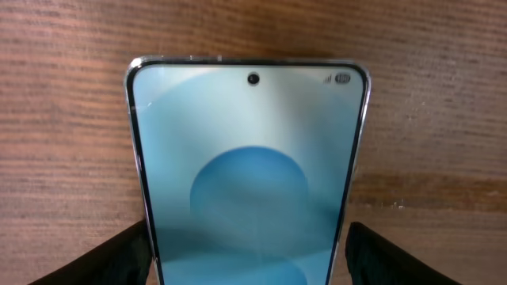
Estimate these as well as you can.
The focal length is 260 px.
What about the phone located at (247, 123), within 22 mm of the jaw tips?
no

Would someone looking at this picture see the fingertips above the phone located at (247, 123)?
no

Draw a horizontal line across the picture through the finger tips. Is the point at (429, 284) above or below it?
below

